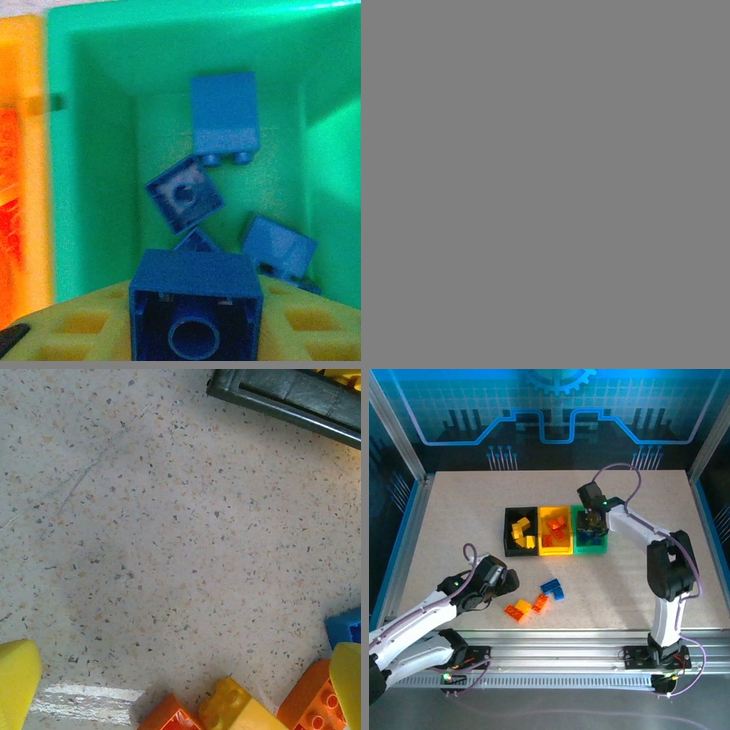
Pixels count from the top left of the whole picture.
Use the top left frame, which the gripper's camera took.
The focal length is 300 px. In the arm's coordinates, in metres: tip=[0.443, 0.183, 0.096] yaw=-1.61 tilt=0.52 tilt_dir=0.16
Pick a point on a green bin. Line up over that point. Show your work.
Green bin: at (342, 113)
Where the gripper would land: (193, 292)
Offset right in the picture: about 0.057 m
Offset up in the picture: about 0.063 m
Picture right, in the arm's axes = (cos(yaw), sin(yaw)) = (cos(-1.61), sin(-1.61)) = (-0.039, -0.999)
Picture up, in the arm's axes = (-sin(yaw), cos(yaw)) = (0.999, -0.039)
Move = offset right * picture right + offset up * picture up = 0.057 * (-0.039, -0.999) + 0.063 * (0.999, -0.039) = (0.061, -0.059) m
Target = tip + move = (0.443, 0.183) + (0.061, -0.059) = (0.504, 0.124) m
Length of the move = sqrt(0.061^2 + (-0.059)^2) = 0.085 m
Lined up to begin with (within 0.02 m)? 0.085 >= 0.02, so no
